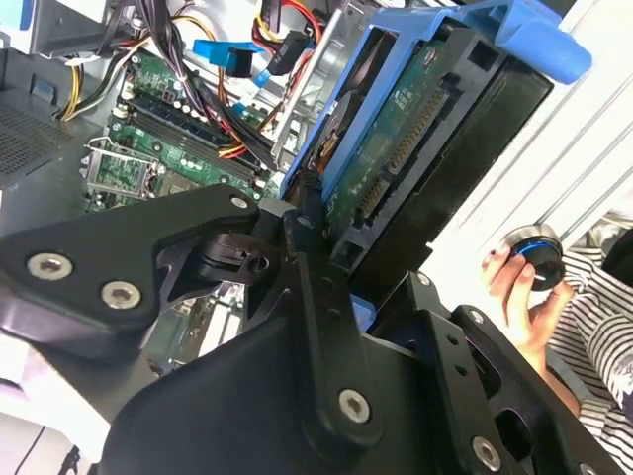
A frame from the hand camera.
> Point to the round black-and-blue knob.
column 535, row 252
